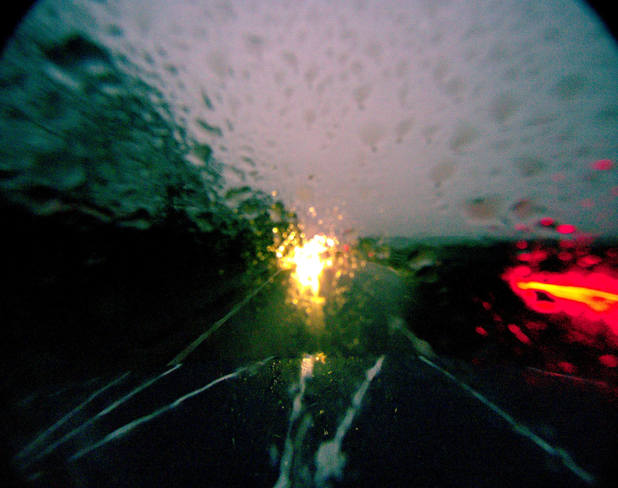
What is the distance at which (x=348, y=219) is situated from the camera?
2.80 m

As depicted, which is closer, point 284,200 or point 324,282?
point 324,282

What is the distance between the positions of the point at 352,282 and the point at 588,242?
772cm

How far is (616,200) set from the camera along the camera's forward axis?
1411 millimetres

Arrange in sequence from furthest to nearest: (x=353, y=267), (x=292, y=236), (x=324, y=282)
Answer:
(x=292, y=236) > (x=353, y=267) > (x=324, y=282)

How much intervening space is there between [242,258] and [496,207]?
2346 centimetres

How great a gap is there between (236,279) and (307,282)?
15.6 ft

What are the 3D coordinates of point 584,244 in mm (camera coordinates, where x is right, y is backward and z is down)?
(1938, -1524, 6)

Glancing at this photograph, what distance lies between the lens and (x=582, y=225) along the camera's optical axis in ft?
4.86

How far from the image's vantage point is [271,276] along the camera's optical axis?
1193 cm

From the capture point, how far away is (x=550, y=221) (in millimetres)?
1743

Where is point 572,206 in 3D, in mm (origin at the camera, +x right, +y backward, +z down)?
(1967, -1621, -276)

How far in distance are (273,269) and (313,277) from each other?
19.1 feet

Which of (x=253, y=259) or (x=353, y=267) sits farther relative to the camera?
(x=253, y=259)

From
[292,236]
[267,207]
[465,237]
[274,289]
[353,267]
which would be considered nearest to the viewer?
[465,237]

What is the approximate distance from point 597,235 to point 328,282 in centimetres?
784

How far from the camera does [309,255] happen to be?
94.6 ft

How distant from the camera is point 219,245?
19.2 metres

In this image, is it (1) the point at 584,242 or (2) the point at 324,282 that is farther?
(2) the point at 324,282

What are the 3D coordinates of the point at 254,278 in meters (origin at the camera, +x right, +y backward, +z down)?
(-3.15, -12.35, 1.94)

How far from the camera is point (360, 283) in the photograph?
8806 mm

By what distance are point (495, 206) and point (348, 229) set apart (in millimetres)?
1392

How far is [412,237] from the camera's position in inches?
87.6
